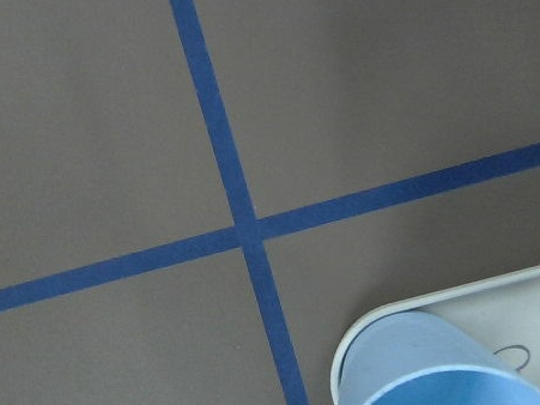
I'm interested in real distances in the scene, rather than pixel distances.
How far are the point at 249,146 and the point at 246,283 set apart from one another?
0.062 metres

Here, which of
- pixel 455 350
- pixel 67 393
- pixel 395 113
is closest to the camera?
pixel 455 350

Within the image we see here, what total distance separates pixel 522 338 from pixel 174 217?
0.540 feet

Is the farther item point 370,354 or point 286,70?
point 286,70

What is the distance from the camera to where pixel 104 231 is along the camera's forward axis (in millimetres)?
253

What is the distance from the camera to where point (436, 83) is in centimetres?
23.8

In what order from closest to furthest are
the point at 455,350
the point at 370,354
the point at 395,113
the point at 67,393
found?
the point at 455,350 < the point at 370,354 < the point at 395,113 < the point at 67,393

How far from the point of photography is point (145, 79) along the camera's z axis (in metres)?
0.244

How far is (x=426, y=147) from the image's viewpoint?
0.794ft

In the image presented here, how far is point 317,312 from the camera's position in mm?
253

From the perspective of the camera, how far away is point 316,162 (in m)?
0.245

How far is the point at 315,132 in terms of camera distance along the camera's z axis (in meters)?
0.244

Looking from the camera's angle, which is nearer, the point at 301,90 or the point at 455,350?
the point at 455,350

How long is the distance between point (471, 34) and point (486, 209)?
2.99 inches

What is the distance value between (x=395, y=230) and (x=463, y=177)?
3.8 centimetres

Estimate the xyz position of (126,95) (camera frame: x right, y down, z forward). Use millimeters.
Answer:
(-63, -47, 246)

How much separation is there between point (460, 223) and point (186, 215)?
0.122m

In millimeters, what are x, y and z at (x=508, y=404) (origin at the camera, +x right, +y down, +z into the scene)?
(91, 77, 213)

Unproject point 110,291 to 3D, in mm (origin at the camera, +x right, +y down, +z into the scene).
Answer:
(-73, 41, 257)

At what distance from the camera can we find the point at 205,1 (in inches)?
9.42

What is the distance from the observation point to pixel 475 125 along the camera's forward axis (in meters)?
0.240

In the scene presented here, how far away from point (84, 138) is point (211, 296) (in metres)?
0.091
